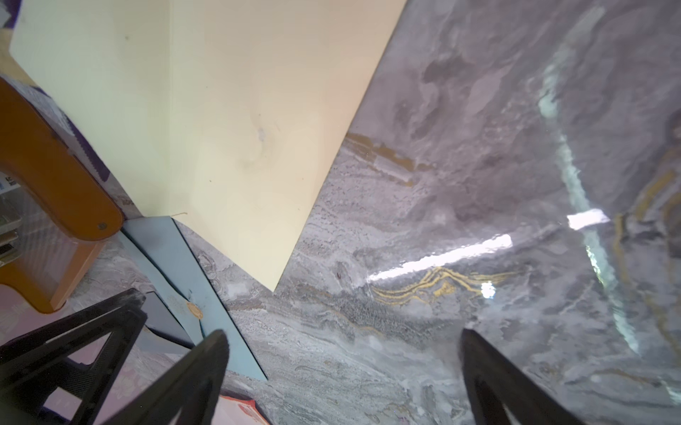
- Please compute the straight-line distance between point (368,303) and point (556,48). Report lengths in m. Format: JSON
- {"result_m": 0.152}
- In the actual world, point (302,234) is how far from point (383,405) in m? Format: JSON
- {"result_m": 0.175}
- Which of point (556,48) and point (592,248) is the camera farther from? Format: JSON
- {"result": "point (592,248)"}
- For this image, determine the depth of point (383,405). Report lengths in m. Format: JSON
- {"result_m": 0.219}
